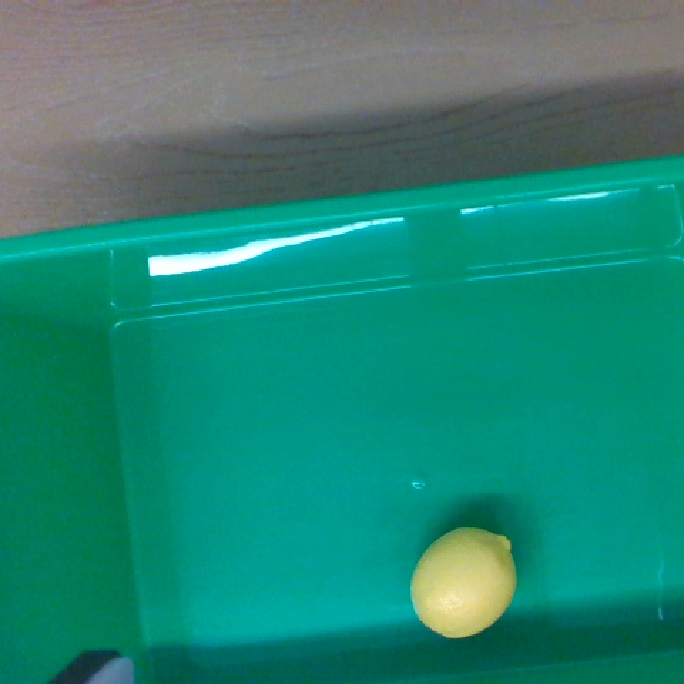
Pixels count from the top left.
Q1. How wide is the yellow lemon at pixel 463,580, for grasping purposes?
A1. My estimate is 5.3 centimeters.

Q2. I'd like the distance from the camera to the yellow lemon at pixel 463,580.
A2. Depth: 45.9 centimeters.

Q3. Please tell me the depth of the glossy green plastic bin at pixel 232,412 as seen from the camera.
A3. Its depth is about 51.5 centimeters.

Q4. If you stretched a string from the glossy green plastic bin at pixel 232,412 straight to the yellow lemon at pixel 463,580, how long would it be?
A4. The distance is about 16.8 centimeters.

